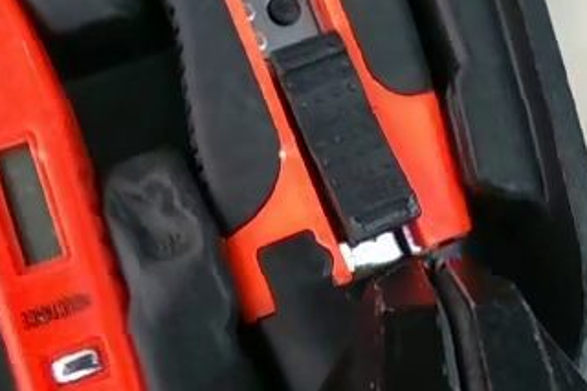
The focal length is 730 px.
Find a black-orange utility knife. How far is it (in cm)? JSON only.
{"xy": [318, 81], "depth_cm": 10.1}
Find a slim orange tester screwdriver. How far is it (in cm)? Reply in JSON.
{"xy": [17, 191], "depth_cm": 10.0}
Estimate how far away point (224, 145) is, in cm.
10.0
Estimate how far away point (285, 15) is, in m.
0.103
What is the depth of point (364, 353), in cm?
8.1
